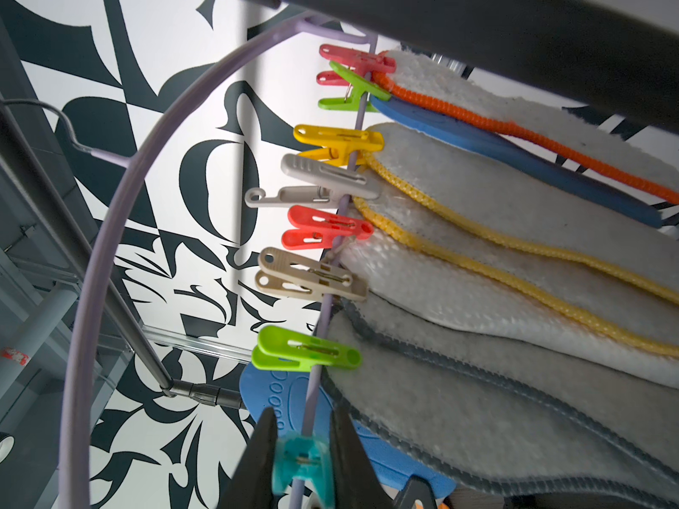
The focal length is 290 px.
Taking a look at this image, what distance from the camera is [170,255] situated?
59.1 centimetres

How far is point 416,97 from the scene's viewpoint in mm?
189

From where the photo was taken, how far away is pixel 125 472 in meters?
0.65

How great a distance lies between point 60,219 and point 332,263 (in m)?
0.19

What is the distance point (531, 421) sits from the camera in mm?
142

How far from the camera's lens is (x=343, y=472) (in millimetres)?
69

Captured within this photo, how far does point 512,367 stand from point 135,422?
0.94 metres

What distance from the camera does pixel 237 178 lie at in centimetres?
45.1

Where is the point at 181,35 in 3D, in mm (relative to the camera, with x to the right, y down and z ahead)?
(-187, -240, 317)

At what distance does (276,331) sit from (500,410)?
0.11 m

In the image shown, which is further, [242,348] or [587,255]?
[242,348]

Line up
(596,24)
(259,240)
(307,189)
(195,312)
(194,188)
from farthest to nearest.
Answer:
1. (195,312)
2. (259,240)
3. (194,188)
4. (307,189)
5. (596,24)

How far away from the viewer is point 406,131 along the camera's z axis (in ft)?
0.61

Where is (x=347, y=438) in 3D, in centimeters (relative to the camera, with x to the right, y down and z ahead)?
(0.2, 4.7, 7.8)

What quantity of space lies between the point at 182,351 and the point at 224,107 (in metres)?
0.77

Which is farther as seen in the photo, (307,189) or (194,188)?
(194,188)

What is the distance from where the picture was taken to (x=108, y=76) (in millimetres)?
345
